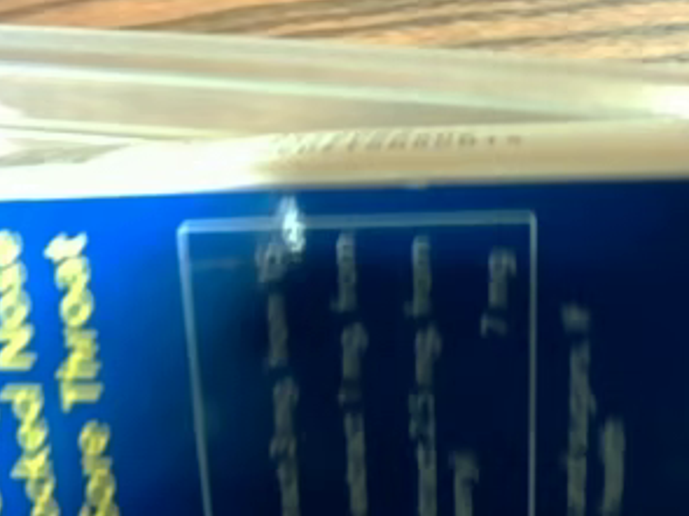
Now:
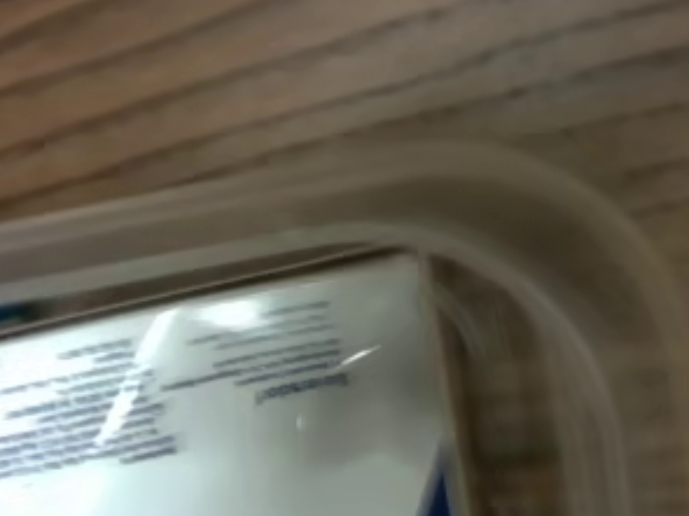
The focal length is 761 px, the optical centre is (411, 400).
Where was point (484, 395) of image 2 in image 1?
out of view
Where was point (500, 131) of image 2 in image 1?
out of view
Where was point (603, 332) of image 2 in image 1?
out of view
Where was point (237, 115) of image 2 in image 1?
out of view
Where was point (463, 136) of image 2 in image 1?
out of view
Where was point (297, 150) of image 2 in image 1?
out of view
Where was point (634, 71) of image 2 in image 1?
out of view
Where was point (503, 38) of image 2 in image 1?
out of view
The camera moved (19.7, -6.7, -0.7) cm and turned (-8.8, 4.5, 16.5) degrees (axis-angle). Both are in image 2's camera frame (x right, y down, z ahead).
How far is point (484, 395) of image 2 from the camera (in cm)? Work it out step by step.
In image 1: out of view, so can't triangulate
Depth ≈ 15.9 cm
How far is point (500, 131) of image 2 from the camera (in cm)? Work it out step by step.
In image 1: out of view, so can't triangulate
Depth ≈ 14.4 cm
